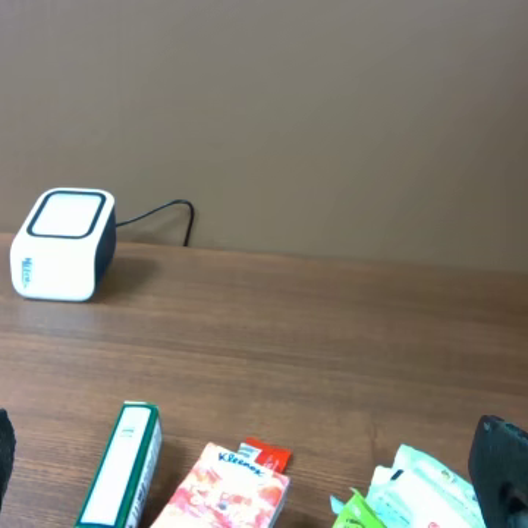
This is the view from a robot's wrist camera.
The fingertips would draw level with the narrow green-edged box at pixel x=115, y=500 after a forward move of 4in.
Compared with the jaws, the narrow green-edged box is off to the left.
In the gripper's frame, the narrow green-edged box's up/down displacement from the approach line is 6in down.
